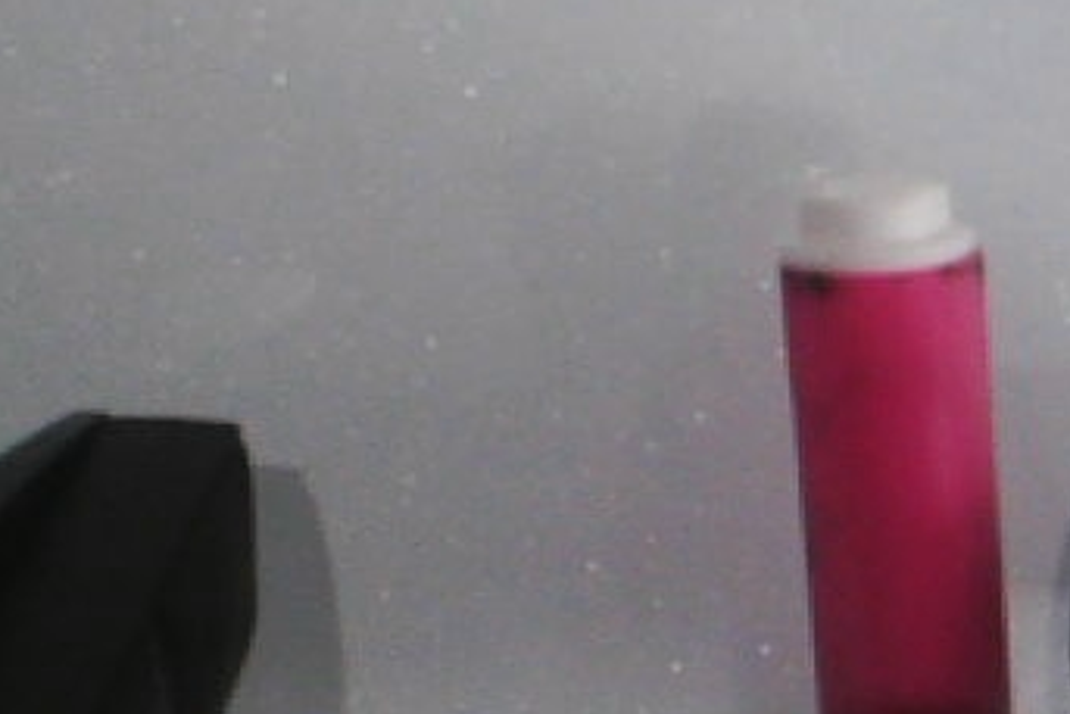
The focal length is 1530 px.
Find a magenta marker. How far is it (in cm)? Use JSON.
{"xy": [881, 282], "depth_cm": 10.9}
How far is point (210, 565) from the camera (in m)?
0.098
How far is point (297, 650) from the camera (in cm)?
12.8
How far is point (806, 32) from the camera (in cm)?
12.4
